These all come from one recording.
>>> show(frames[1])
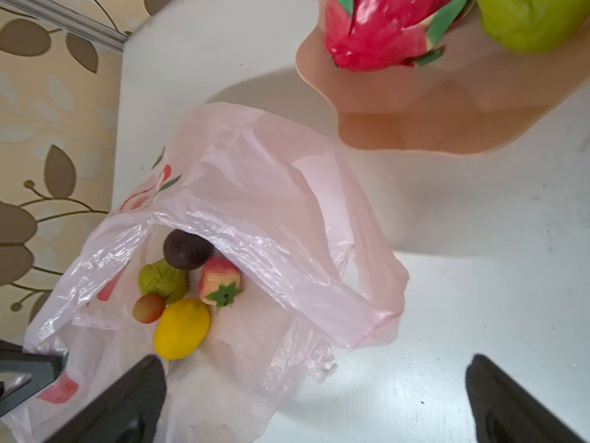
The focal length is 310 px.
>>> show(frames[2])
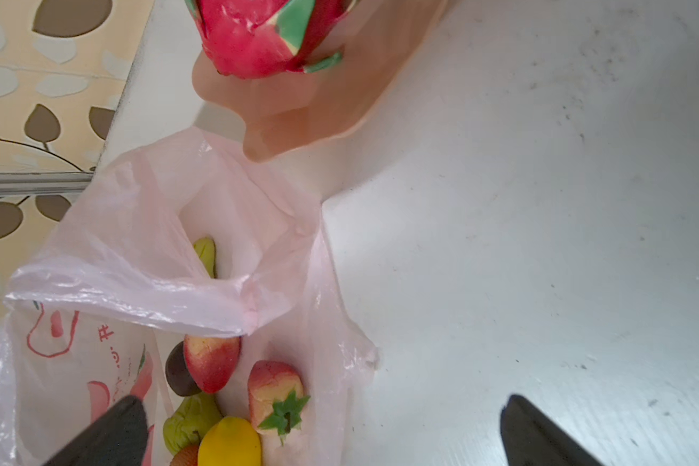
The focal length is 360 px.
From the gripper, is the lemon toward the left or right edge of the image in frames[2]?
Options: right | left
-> left
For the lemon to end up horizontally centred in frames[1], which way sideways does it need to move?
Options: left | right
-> right
